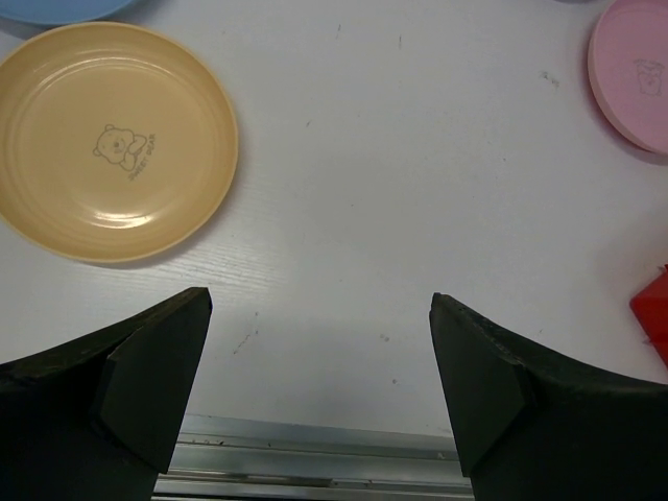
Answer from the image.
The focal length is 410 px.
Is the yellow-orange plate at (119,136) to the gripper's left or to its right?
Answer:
left
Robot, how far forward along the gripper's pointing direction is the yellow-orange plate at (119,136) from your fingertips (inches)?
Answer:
8.4 inches
